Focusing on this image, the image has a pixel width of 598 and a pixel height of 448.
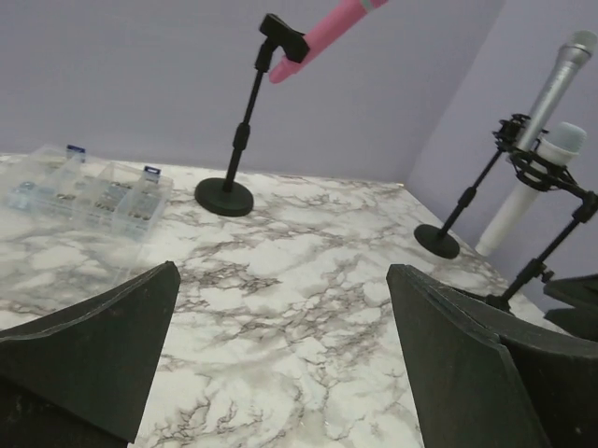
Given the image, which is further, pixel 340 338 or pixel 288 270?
pixel 288 270

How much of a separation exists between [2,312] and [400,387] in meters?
0.46

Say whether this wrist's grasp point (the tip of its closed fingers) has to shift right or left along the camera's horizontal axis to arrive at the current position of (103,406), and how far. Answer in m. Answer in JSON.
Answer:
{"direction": "left", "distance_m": 0.045}

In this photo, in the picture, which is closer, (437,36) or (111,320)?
(111,320)

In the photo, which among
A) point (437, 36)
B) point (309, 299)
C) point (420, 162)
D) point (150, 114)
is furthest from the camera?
point (420, 162)

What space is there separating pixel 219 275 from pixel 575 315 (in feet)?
1.54

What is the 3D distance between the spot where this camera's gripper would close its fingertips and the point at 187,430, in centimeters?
27.6

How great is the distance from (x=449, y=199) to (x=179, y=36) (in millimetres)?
750

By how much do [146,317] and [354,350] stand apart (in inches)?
16.30

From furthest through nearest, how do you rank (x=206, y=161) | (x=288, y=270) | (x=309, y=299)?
(x=206, y=161), (x=288, y=270), (x=309, y=299)

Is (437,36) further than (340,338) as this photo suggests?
Yes

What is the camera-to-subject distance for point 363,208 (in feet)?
2.81

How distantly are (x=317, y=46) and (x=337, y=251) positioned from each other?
1.122 ft

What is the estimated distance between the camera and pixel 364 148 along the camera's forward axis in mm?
941

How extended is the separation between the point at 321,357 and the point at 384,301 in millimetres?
180

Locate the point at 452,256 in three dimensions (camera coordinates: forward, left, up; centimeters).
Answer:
(80.4, -33.3, -6.1)

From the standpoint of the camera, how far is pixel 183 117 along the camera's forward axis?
0.68 m

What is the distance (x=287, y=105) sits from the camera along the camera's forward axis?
30.05 inches

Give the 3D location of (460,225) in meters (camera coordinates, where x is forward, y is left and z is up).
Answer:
(0.955, -0.416, 0.008)

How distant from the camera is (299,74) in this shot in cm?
73.1

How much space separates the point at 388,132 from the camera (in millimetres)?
941

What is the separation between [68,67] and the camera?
551 millimetres

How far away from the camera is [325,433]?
0.38m

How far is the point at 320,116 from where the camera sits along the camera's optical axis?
2.674 feet

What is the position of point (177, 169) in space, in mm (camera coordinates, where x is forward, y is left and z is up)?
(715, 242, 116)

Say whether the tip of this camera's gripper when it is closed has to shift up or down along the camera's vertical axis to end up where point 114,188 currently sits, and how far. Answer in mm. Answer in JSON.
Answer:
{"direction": "up", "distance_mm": 83}

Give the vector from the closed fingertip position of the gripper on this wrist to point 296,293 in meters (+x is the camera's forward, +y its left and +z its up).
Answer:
(0.396, 0.001, -0.078)
